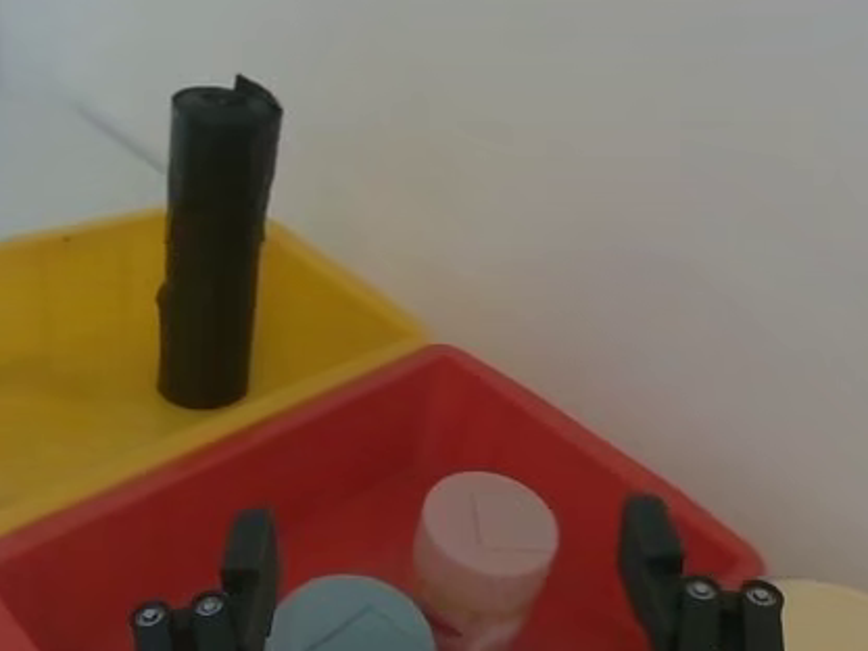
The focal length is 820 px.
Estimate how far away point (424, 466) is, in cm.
40.5
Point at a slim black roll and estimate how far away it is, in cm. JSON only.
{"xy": [226, 128], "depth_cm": 33.6}
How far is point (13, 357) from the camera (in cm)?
41.6
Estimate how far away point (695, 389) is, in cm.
37.8
